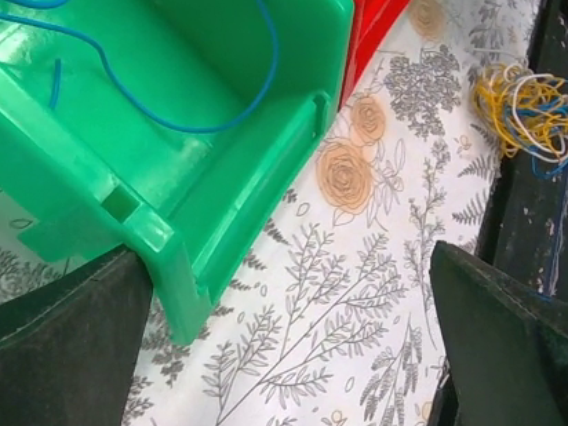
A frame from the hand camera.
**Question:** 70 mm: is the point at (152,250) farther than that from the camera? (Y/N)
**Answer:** Y.

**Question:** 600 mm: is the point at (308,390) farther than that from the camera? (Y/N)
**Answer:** N.

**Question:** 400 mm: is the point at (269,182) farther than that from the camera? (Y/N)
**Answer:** N.

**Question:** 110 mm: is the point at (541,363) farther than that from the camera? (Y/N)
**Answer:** N.

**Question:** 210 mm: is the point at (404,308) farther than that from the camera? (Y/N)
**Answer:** Y.

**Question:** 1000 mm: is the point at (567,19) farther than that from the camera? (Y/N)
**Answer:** N.

